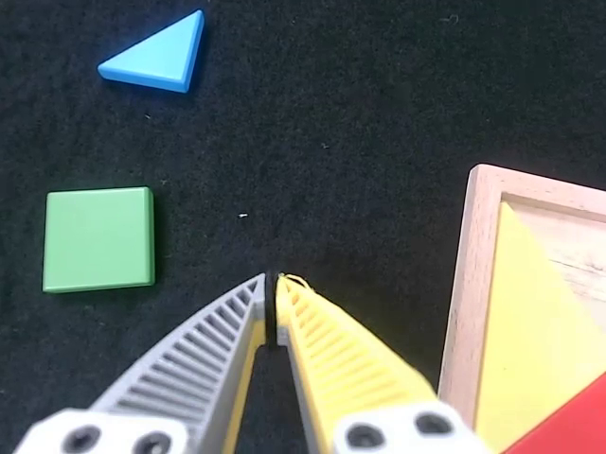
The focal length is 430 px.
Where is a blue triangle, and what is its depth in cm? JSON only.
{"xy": [161, 61], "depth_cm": 17.1}
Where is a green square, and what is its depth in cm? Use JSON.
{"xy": [99, 231], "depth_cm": 15.2}
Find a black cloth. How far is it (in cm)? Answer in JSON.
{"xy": [335, 120], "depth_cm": 17.6}
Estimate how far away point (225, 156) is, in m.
0.170
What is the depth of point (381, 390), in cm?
8.7
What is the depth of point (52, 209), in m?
0.153
